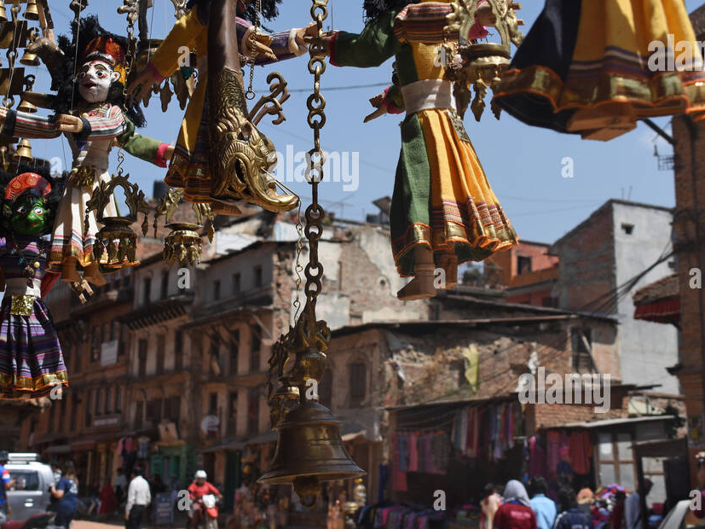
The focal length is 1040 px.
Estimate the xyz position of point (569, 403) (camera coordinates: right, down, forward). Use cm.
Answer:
(561, 357, 2731)

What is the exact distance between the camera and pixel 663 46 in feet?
10.1

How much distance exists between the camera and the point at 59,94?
6.29 metres

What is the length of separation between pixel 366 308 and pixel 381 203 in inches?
223

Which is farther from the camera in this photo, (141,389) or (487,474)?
(141,389)

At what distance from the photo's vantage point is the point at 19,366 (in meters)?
6.33

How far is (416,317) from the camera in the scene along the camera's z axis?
37335 millimetres

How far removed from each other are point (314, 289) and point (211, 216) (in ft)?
3.87

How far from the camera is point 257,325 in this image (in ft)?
125

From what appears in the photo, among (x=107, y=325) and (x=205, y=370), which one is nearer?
(x=205, y=370)

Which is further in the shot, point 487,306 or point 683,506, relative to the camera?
point 487,306

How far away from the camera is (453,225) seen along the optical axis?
4474 mm

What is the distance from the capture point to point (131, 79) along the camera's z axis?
5.80 m

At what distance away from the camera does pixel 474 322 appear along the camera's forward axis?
98.2ft

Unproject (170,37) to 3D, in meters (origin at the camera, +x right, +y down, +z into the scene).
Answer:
(-0.98, -1.22, 5.49)

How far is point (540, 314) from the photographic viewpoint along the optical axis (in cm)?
3364

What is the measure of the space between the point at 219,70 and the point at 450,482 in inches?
1010

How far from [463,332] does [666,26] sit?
96.0 feet

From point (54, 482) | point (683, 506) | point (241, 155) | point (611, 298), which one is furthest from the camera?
point (611, 298)

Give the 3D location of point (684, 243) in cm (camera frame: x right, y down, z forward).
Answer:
(713, -46, 2261)

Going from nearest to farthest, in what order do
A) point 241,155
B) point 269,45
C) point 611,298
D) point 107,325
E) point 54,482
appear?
point 241,155
point 269,45
point 54,482
point 611,298
point 107,325

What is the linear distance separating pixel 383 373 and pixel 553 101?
28.6 metres

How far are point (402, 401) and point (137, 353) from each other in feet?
65.6
